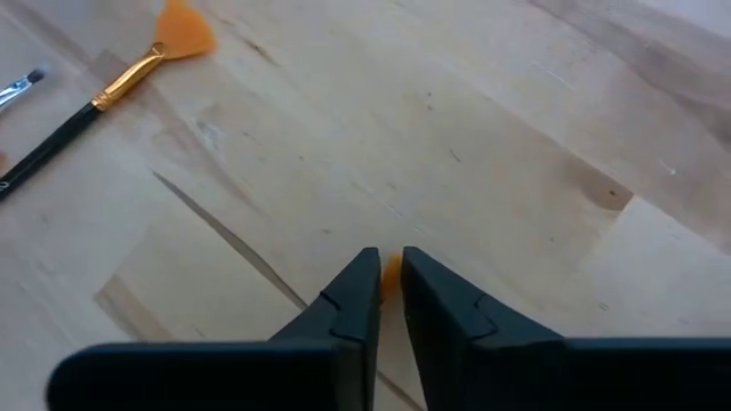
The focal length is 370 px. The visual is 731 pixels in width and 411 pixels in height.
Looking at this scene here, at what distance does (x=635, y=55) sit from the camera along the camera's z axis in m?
0.112

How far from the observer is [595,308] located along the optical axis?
0.102 meters

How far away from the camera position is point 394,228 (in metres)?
0.113

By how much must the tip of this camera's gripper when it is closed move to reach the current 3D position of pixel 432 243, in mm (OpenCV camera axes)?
(10, -6, 1)

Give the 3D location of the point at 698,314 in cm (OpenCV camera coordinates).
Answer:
(8.9, 3.0, 9.8)

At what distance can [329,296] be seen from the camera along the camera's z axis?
0.244ft

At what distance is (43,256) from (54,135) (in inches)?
1.70

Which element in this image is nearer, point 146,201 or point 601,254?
point 601,254

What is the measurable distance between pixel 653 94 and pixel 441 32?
2.62 inches

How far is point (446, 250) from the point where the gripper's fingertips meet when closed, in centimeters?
1.4

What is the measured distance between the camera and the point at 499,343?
2.26 inches

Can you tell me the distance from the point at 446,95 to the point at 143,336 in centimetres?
12.4

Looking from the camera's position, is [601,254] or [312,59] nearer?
[601,254]

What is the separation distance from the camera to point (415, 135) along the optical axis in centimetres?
11.7

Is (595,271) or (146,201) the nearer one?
(595,271)

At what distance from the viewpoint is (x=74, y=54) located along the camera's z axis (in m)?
0.140

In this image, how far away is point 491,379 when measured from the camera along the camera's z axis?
0.179ft

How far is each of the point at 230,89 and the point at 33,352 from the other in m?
0.109

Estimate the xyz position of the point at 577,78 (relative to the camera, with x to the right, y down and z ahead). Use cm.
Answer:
(6.6, -3.8, 11.3)

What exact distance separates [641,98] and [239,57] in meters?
0.130

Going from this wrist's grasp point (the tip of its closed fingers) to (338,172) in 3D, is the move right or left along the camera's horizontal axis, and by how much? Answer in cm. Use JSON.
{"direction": "left", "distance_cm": 1.9}

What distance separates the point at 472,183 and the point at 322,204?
4.6 centimetres

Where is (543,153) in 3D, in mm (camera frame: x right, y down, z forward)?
(54, -14, 111)

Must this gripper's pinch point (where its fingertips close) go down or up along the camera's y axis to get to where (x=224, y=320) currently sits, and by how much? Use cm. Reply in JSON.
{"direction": "down", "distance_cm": 1.8}

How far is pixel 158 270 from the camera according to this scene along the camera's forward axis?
12.1 cm
